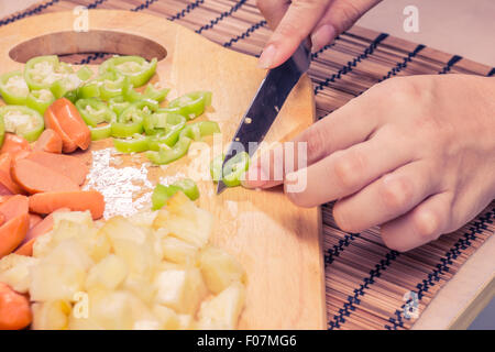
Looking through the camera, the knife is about 55 cm away.
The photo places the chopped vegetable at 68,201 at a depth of 50 cm.
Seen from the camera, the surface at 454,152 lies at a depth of 49 cm.
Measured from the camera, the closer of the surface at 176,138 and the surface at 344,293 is the surface at 344,293.
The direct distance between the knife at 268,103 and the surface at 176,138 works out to 5 cm.
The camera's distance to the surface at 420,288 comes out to 48 cm.
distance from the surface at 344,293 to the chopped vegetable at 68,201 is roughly 14 cm
